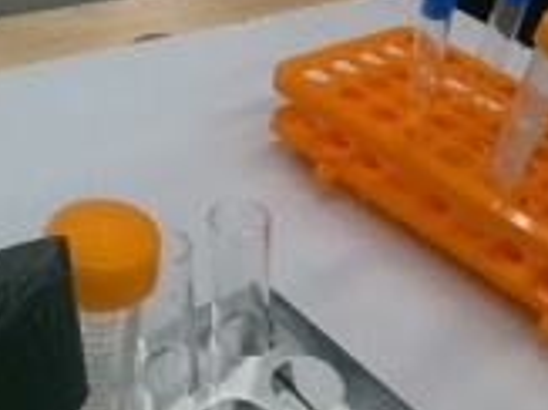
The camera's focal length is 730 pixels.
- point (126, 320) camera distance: 146 mm
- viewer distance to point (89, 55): 465 mm
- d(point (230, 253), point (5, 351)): 101 mm
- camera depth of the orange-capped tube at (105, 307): 139 mm
